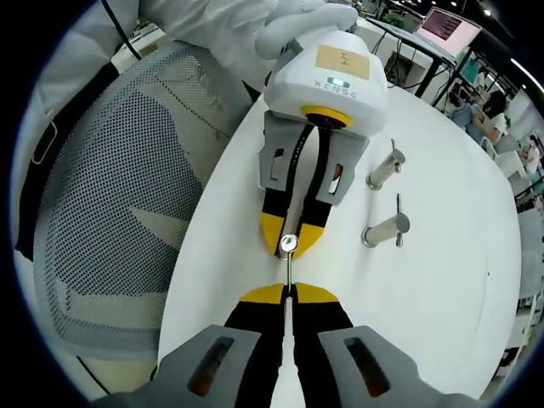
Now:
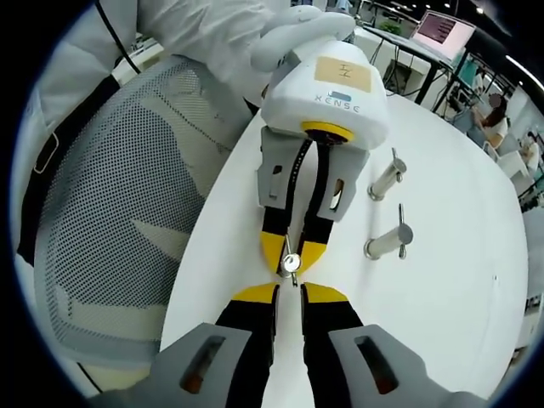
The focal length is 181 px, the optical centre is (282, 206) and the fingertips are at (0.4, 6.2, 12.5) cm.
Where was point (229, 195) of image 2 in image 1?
[229, 180]
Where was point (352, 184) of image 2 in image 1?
[351, 169]
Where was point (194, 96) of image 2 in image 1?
[194, 82]
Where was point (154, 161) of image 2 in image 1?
[152, 147]
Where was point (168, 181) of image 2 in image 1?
[165, 167]
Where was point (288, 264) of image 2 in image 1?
[286, 244]
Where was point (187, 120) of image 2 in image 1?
[186, 106]
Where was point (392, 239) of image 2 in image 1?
[389, 227]
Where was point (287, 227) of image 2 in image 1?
[287, 209]
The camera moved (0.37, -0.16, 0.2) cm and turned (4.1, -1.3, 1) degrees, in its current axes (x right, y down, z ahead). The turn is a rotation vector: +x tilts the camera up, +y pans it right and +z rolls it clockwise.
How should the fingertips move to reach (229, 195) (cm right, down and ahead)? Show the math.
In image 1: (229, 180)
Lens distortion: small
With the camera's turn undone = (229, 180) rotated by (-4.1, 1.3, -1) degrees = (233, 194)
Disparity in x = 233 - 229 = 4 px, too small to triangulate
Depth: about 21.2 cm
Right of the camera: about -6.4 cm
Down from the camera: about -1.4 cm
From the fingertips = (right, down, depth) - fingertips = (-6.4, -1.4, 21.2) - (0.4, 6.2, 12.5) = (-6.8, -7.6, 8.7) cm
Between the fingers? no
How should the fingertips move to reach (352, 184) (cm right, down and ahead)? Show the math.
In image 1: (351, 169)
Lens distortion: small
With the camera's turn undone = (351, 169) rotated by (-4.1, 1.3, -1) degrees = (354, 181)
Disparity in y = 181 - 184 = -3 px, too small to triangulate
Depth: about 13.3 cm
Right of the camera: about 5.5 cm
Down from the camera: about -1.7 cm
From the fingertips = (right, down, depth) - fingertips = (5.5, -1.7, 13.3) - (0.4, 6.2, 12.5) = (5.1, -7.9, 0.8) cm
Between the fingers? no
